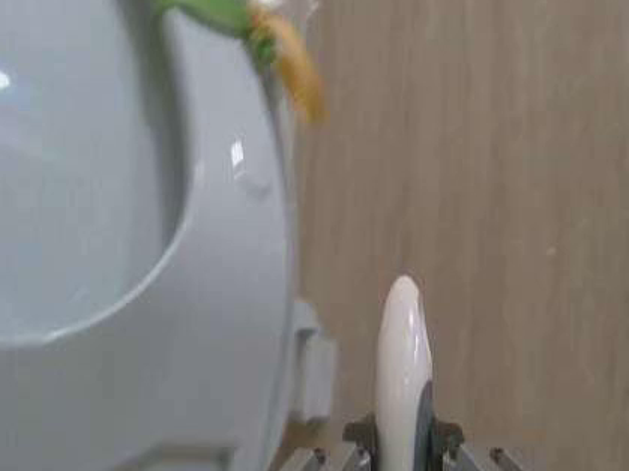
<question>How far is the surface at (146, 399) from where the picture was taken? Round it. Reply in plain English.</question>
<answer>Seen from the camera, the surface at (146, 399) lies at a depth of 13 inches.</answer>
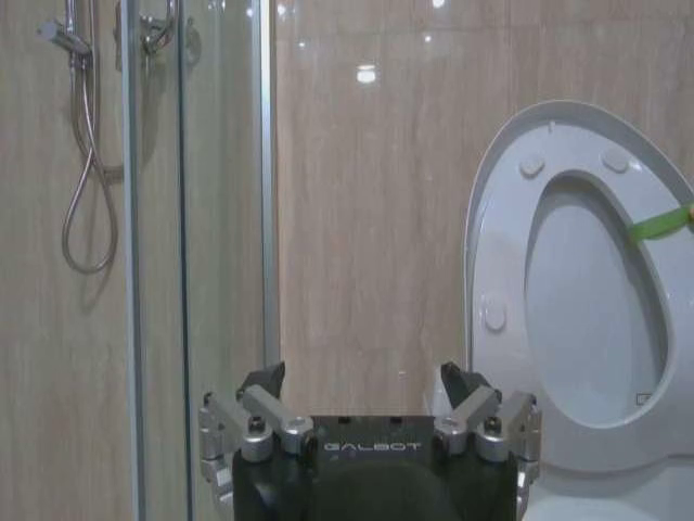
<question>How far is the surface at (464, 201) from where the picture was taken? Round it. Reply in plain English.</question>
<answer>Seen from the camera, the surface at (464, 201) lies at a depth of 33 inches.</answer>
